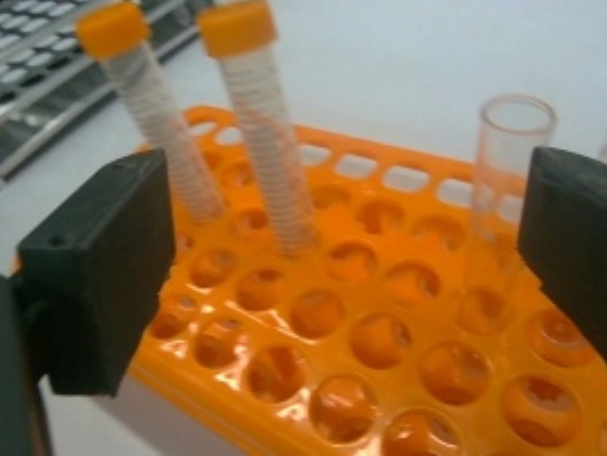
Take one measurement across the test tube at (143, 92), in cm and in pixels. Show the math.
Actual size ≈ 8.4 cm
Edge pixels: (102, 10), (208, 221)
Size in pixels = √((208 − 102)² + (221 − 10)²) = 236 px
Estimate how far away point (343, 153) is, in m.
0.213
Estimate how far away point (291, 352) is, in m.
0.148
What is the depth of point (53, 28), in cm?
33.0
